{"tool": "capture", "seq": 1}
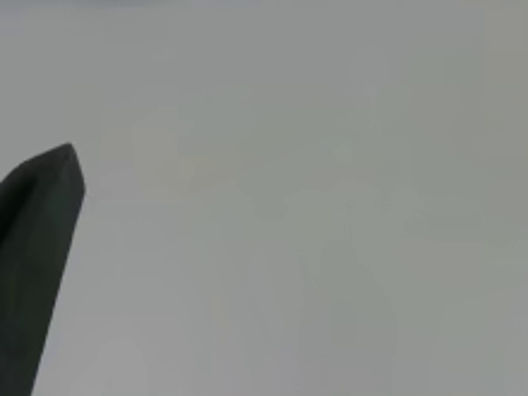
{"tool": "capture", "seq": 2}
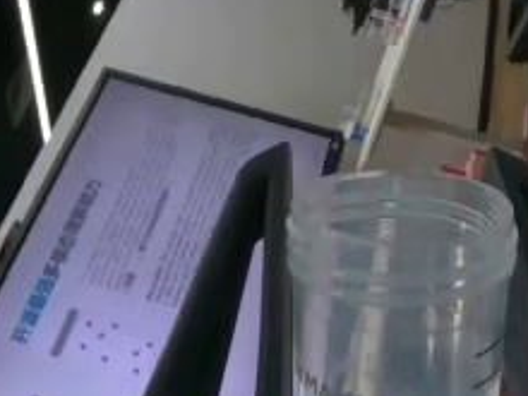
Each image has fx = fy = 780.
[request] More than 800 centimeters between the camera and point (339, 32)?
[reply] No.
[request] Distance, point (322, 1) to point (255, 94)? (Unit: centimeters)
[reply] 78.1
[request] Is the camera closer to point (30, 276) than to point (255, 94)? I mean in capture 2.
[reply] Yes.
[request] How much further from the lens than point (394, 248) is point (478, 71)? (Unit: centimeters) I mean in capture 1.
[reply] 9.0
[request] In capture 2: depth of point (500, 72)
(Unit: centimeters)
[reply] 418.5
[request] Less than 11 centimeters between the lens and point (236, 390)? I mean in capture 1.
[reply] No.
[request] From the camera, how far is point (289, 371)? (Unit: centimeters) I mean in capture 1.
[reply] 26.4
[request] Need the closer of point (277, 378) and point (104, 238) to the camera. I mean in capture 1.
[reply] point (277, 378)
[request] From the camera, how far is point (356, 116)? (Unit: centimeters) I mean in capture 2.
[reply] 317.9
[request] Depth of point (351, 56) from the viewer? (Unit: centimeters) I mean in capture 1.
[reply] 41.1
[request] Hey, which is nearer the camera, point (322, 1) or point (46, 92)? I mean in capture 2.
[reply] point (322, 1)
